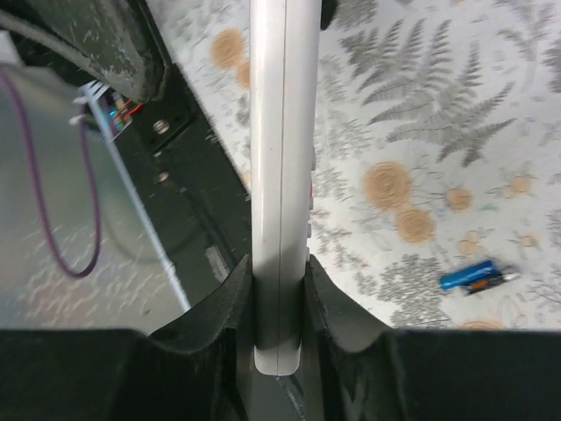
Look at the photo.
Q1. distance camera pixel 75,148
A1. About 47.9 centimeters from the camera.

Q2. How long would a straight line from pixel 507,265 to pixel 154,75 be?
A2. Somewhere around 29.3 centimeters.

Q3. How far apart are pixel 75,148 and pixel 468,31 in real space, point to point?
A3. About 45.1 centimeters, straight-line.

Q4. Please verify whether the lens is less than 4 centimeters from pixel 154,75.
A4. no

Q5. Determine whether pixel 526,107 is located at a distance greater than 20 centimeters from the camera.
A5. yes

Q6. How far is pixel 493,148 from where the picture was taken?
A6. Roughly 29.1 centimeters from the viewpoint.

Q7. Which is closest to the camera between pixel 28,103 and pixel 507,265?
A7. Pixel 507,265 sits closer.

